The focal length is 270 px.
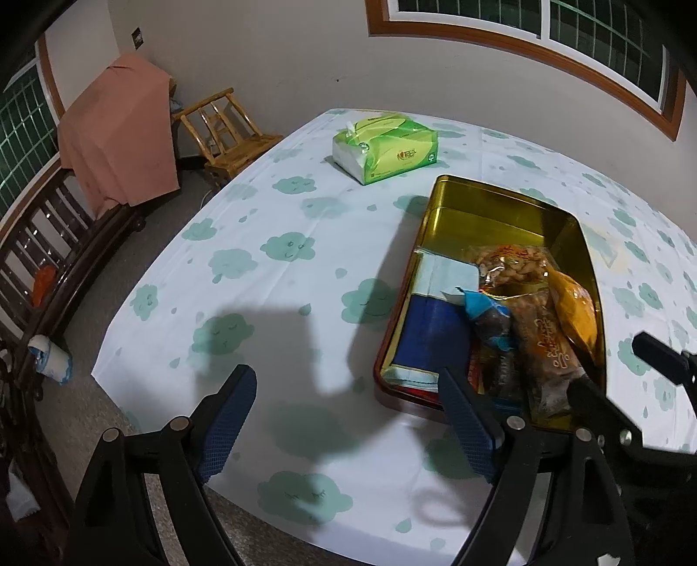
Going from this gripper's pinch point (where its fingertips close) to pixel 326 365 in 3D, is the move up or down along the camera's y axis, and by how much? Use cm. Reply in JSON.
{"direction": "down", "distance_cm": 2.1}

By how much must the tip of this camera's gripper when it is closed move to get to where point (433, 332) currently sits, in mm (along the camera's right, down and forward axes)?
(61, -9, 51)

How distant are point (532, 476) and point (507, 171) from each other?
0.447 m

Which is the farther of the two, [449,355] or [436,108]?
[436,108]

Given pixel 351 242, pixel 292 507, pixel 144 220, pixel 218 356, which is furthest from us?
pixel 144 220

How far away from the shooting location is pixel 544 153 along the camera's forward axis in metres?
0.394

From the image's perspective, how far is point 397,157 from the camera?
0.322 metres

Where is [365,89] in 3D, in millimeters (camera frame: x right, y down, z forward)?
(87, -984, 1001)

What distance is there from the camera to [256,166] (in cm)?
42.1

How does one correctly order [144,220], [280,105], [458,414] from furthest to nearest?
[144,220] → [280,105] → [458,414]

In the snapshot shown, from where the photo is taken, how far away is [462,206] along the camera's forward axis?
27.9 centimetres

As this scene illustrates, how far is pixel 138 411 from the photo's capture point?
19.1cm

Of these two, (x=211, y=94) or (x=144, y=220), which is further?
(x=144, y=220)

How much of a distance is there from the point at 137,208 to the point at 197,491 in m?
2.129

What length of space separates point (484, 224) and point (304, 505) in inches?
12.85

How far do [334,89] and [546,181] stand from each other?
46.24 inches

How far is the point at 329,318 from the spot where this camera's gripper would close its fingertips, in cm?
10.5

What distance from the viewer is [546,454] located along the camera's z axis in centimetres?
5.5

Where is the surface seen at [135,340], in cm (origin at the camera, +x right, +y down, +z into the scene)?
(-24.7, 5.2, 23.9)

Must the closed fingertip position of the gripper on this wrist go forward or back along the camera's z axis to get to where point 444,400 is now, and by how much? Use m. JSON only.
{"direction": "back", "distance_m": 0.034}

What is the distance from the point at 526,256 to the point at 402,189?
0.610ft

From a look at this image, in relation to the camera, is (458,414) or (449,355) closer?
(458,414)

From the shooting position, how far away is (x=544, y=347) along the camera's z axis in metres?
0.148

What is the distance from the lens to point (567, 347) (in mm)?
138

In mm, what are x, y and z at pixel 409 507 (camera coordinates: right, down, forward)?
(43, 147, 140)

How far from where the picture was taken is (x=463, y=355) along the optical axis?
0.559 feet

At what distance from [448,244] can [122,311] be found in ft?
1.370
